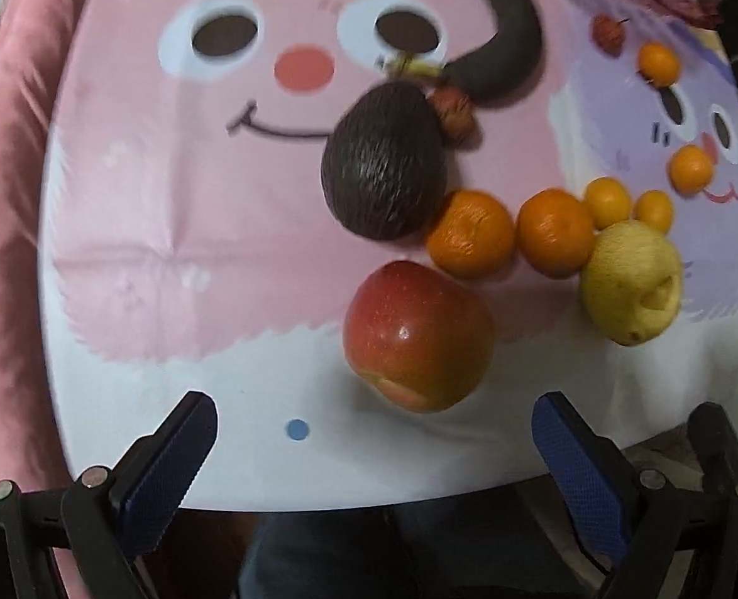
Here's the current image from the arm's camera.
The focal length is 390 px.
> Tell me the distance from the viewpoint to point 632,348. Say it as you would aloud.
twenty-four centimetres
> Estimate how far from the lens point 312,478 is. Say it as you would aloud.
twenty-one centimetres
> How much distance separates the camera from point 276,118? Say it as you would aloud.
nineteen centimetres
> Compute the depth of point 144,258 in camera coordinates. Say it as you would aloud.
nineteen centimetres
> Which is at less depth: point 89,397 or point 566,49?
point 89,397
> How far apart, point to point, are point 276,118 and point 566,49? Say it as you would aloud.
twenty-two centimetres
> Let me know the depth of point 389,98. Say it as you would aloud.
seventeen centimetres
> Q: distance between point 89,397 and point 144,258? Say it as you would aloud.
nine centimetres
